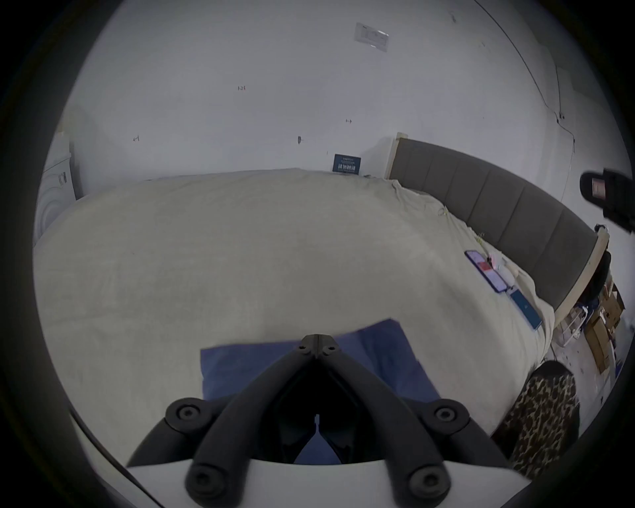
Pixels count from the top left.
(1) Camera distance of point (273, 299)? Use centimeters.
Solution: 25.2 cm
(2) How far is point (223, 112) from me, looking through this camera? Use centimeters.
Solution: 69.6 cm
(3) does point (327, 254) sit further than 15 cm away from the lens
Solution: yes
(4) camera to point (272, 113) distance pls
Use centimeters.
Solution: 77.7 cm
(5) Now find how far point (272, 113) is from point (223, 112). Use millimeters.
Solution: 258 mm
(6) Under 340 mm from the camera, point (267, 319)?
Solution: yes
